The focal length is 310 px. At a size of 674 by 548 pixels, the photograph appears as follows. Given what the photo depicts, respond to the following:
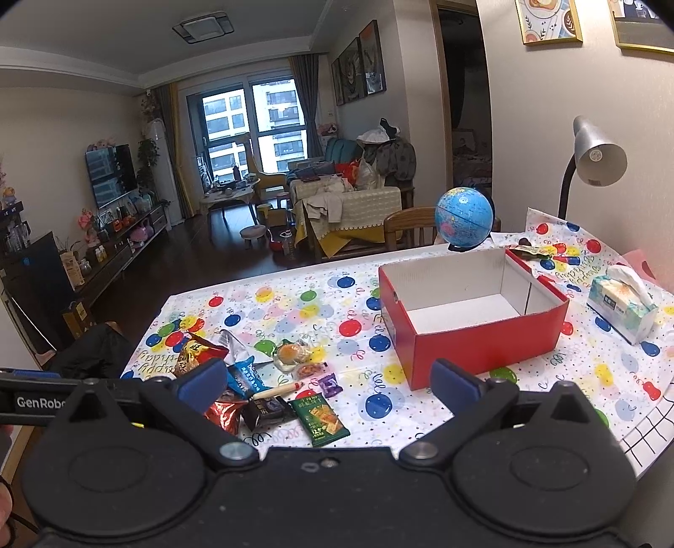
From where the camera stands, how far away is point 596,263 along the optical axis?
61.1 centimetres

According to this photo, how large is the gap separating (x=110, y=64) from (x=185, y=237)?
2679 mm

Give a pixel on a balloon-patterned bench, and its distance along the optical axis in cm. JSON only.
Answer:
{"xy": [294, 307], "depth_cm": 69.2}

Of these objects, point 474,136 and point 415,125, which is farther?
point 474,136

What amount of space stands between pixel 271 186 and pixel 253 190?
1146mm

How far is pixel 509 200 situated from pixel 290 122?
14.247 ft

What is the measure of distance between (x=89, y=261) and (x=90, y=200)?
0.826 meters

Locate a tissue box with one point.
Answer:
[623, 306]

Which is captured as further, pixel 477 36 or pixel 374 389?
pixel 477 36

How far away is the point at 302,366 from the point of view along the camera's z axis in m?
0.499

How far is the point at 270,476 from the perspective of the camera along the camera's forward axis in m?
0.049

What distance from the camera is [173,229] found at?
424.9 centimetres

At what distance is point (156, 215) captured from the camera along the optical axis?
3888 millimetres

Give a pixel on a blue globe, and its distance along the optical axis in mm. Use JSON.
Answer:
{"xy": [464, 218], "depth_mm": 621}

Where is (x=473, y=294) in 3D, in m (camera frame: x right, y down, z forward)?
(0.304, 0.015, 0.624)

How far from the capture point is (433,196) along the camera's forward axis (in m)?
2.381

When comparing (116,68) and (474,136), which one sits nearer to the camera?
(116,68)

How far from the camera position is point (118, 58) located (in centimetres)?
236.5

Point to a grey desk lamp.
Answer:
(597,157)

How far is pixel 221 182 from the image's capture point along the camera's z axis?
13.639 feet

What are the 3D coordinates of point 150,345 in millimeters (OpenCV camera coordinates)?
(-405, 130, 614)
